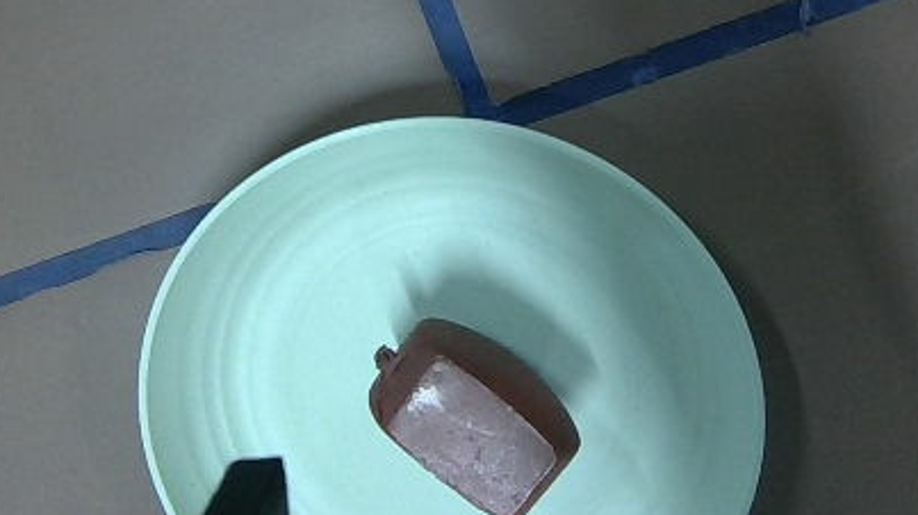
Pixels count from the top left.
How far ahead, along the approach direction, is the pale green plate at pixel (x=279, y=329) from the gripper fingers in centimeters? Reply in plain English. Answer: 18.8 centimetres forward.
How far should you strafe to line up with the pale green plate at pixel (x=279, y=329) in centimeters? Reply in plain English. Answer: Just about 9.5 centimetres left.
How far forward is the reddish-brown bun at pixel (x=472, y=420), measured from the fingertips along where the gripper points in centimeters? Reply in plain English. Answer: About 14.5 centimetres.
